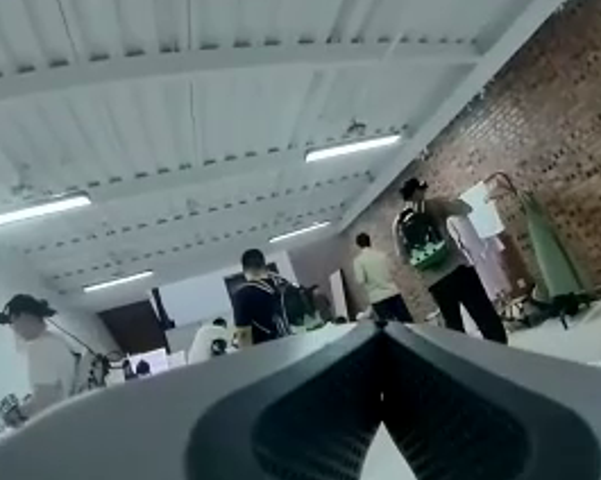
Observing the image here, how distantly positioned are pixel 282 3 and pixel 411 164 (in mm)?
3297

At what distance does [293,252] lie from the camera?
18.920ft

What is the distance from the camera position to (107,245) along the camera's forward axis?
451.1 centimetres

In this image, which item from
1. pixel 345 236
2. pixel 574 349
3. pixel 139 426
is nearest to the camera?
pixel 139 426

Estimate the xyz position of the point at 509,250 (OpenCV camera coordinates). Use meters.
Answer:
(2.178, 0.197, 3.242)

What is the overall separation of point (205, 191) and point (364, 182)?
2341 millimetres

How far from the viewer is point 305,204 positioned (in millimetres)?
5259

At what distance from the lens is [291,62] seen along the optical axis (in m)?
2.324

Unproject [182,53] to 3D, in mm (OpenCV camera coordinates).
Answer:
(-859, -1222, 2114)

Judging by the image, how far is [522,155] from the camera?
286.3 cm

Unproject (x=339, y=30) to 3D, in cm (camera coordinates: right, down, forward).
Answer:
(24.6, -160.8, 230.4)

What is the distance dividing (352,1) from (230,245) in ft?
13.049

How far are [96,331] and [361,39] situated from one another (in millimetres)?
5396

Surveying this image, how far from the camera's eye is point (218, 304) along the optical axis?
5214mm

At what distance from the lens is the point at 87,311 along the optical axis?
16.830ft

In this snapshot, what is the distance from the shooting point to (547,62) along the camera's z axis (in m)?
2.232

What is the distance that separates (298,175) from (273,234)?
1033 millimetres

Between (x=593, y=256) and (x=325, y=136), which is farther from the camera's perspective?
(x=325, y=136)

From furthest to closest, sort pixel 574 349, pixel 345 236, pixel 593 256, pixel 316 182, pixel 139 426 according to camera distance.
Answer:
pixel 345 236
pixel 316 182
pixel 593 256
pixel 574 349
pixel 139 426

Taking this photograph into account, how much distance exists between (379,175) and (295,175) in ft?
4.232

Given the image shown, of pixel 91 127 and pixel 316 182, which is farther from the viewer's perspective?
pixel 316 182

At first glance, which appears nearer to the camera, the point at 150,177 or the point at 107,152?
the point at 107,152

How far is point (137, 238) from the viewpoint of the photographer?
4.633 meters
